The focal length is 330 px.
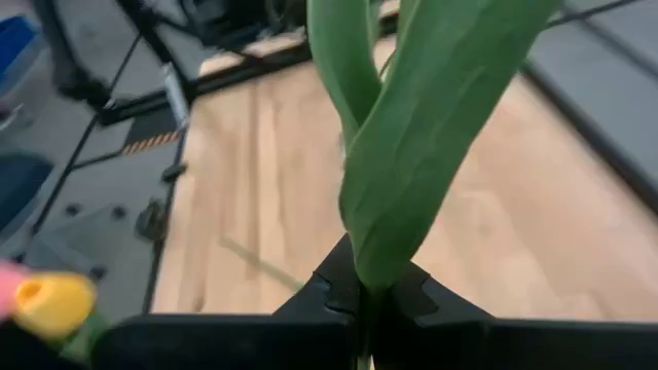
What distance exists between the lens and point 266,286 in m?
0.495

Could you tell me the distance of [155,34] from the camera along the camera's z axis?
2.447 feet

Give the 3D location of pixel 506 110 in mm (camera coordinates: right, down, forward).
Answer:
(310, -135, 585)

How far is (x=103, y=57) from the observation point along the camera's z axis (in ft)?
11.406

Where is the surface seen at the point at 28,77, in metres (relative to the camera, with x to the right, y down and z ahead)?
(-3.261, -1.181, 3.562)

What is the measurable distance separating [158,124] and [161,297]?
88.40 inches

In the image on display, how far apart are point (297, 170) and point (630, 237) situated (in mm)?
494

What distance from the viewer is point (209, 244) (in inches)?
22.46

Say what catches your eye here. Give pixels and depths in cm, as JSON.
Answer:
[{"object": "green leaves", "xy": [382, 206], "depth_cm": 6.6}]

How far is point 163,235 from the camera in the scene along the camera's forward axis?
60.0 cm

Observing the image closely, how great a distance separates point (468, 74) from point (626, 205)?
1.736ft

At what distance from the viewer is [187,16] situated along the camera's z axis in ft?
8.685

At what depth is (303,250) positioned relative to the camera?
0.517 meters

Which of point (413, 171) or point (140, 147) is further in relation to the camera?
point (140, 147)

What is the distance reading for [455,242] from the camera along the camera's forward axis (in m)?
0.463

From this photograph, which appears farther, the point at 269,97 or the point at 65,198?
the point at 65,198

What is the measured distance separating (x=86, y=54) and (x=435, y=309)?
185.03 inches

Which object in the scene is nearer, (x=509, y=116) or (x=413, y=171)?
(x=413, y=171)
